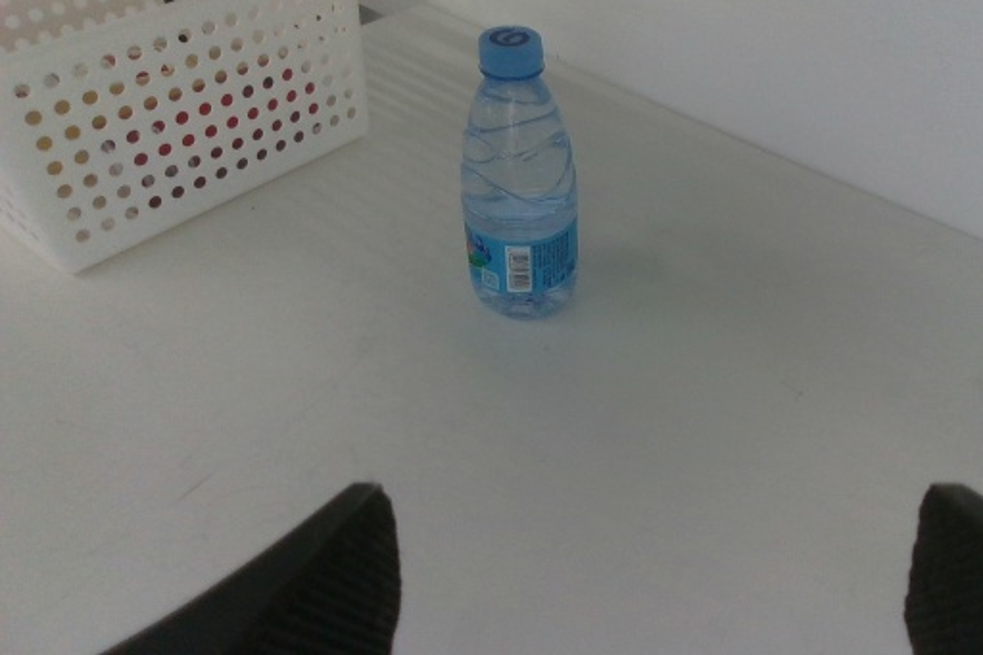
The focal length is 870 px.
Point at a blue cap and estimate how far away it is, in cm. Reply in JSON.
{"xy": [509, 47], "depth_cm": 41.9}
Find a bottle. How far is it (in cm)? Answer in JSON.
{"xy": [519, 171], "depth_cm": 45.5}
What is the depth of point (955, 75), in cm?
56.8
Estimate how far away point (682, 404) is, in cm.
48.3
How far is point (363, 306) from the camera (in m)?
0.532
